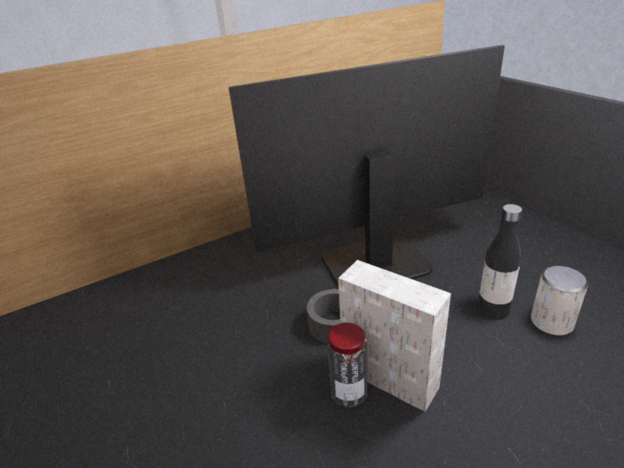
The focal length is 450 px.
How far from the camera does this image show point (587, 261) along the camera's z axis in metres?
1.013

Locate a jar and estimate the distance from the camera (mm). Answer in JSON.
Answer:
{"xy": [348, 364], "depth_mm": 680}

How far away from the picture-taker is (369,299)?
67.6 centimetres

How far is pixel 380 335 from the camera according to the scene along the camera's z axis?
0.700 metres

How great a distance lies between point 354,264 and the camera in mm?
721

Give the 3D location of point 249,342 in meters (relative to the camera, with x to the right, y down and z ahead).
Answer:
(-0.120, 0.210, 0.877)

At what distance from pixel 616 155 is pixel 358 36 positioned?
658 millimetres

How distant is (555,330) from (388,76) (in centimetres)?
55.6

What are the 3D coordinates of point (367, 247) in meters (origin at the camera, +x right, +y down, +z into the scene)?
(0.123, 0.030, 1.003)

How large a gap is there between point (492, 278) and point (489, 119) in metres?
0.345

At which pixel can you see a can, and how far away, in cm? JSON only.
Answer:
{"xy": [558, 300], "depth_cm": 79.4}

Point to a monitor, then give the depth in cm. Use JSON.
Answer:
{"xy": [366, 151], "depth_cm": 89.8}

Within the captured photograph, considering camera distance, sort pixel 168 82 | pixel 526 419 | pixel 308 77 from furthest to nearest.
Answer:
pixel 168 82, pixel 308 77, pixel 526 419

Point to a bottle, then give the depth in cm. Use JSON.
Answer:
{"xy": [501, 267], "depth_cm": 81.7}

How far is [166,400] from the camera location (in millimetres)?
777

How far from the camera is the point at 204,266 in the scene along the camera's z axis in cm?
110.1

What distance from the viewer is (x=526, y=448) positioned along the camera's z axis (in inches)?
26.05

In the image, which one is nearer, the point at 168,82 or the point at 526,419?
the point at 526,419

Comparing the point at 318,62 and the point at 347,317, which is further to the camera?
the point at 318,62

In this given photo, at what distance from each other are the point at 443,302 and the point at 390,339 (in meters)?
0.108

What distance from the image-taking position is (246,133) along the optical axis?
31.60 inches
